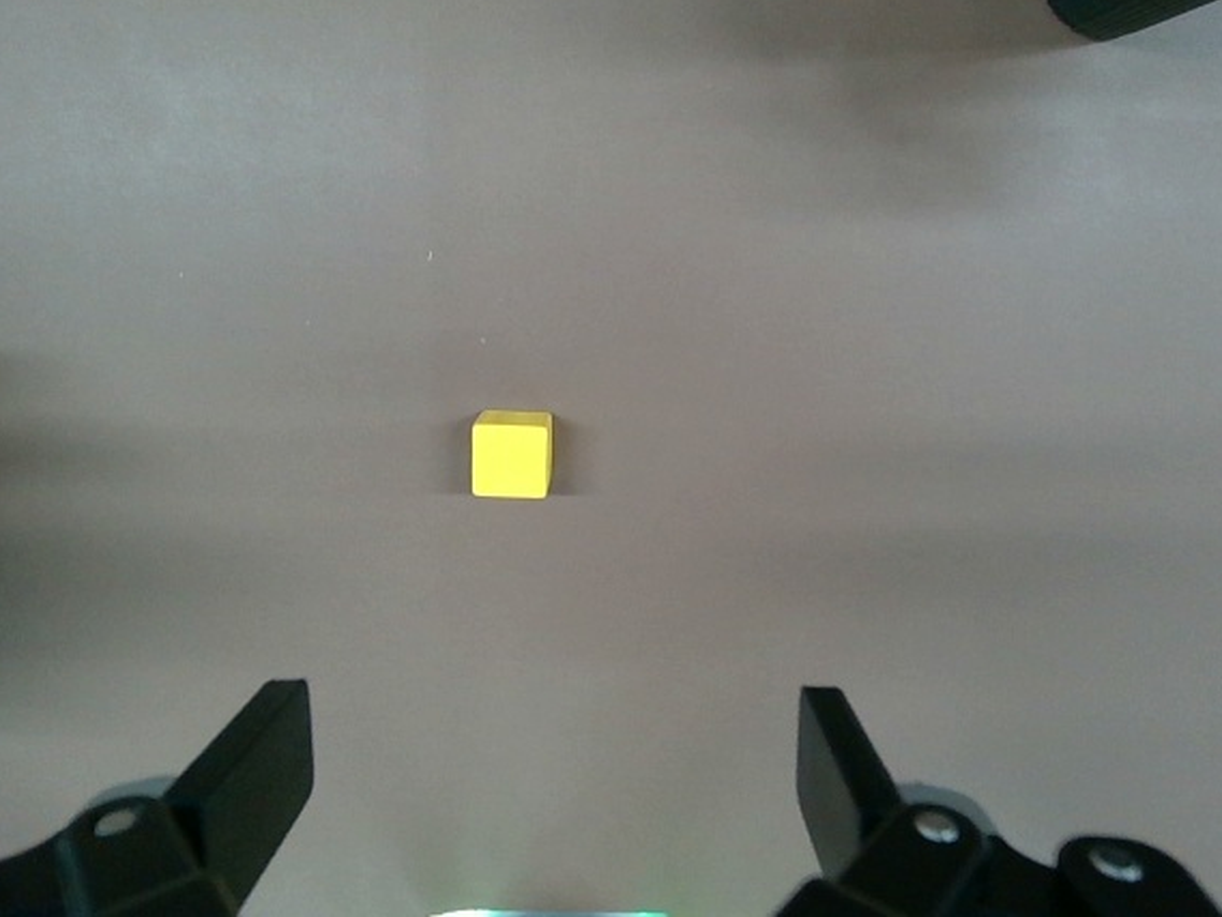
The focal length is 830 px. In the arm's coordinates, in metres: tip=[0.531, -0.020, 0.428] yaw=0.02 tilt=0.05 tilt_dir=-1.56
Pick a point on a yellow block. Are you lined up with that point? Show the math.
Yellow block: at (514, 443)
Where the gripper would land: (596, 390)
Gap right in the picture ≈ -0.053 m
Gap up in the picture ≈ -0.028 m
Picture right, in the arm's axes = (cos(yaw), sin(yaw)) = (cos(0.02), sin(0.02)) = (1.000, 0.020)
Picture up, in the arm's axes = (-sin(yaw), cos(yaw)) = (-0.020, 1.000)
Move = gap right × picture right + gap up × picture up = -0.053 × (1.000, 0.020) + (-0.028) × (-0.020, 1.000) = (-0.052, -0.029) m
Target = tip + move = (0.531, -0.020) + (-0.052, -0.029) = (0.479, -0.049) m
Distance to move = √((-0.052)² + (-0.029)²) = 0.060 m
Lined up (within 0.02 m)? 0.060 ≥ 0.02, so no
